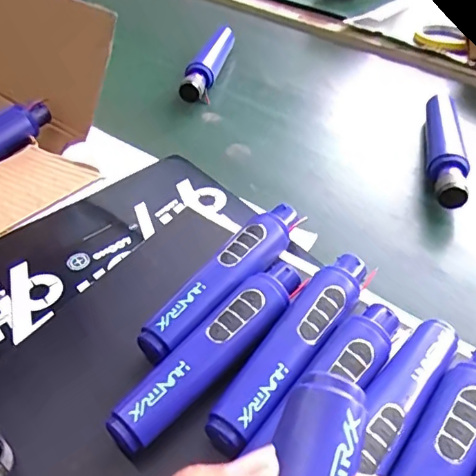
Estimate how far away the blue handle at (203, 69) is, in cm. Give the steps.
Edges: (222, 26), (190, 102)
Physical size ≈ 11.8 cm
Apparent size = sqrt((222 - 190)^2 + (102 - 26)^2) = 82 px
Focal length ≈ 510 px
Distance = focal length * physical size / apparent size = 510 * 11.8 / 82 = 73.4 cm
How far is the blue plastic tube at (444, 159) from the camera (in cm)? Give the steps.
Edges: (445, 94), (448, 209)
Physical size ≈ 12.5 cm
Apparent size = sqrt((448 - 445)^2 + (209 - 94)^2) = 115 px
Distance = focal length * physical size / apparent size = 510 * 12.5 / 115 = 55.4 cm
